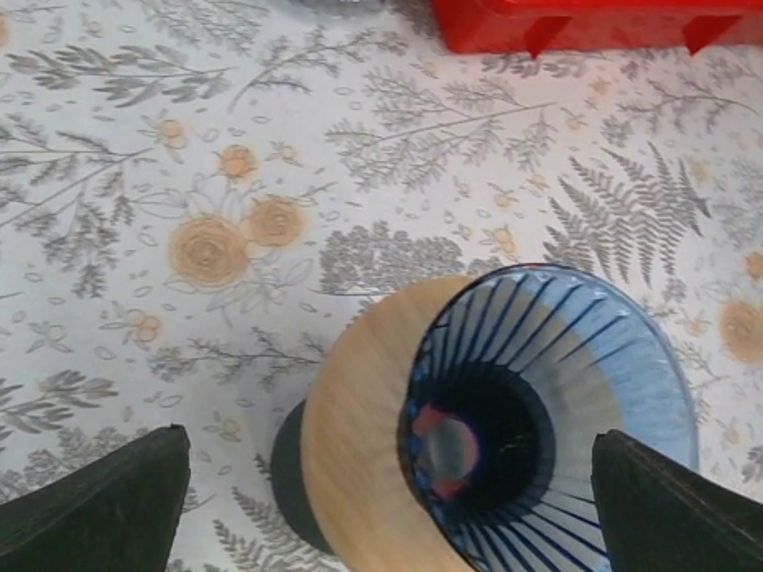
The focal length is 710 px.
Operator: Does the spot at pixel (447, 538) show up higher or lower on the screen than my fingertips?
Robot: lower
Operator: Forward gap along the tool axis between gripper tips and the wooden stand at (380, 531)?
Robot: about 1.9 cm
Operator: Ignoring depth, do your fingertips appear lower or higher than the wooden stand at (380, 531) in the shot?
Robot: higher
